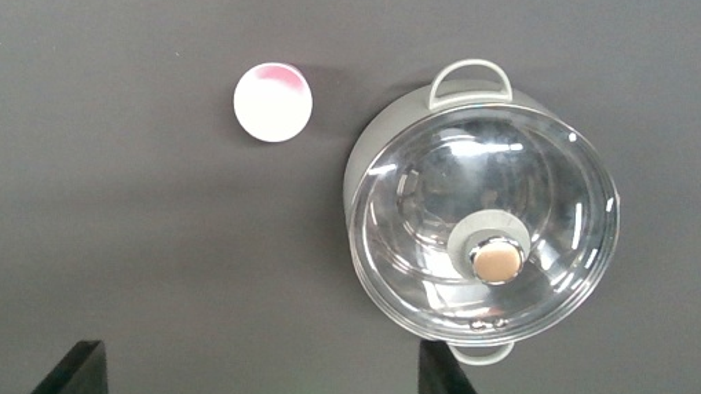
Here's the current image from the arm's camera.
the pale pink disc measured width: 79 mm
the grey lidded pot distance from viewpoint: 438 mm
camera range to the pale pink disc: 530 mm
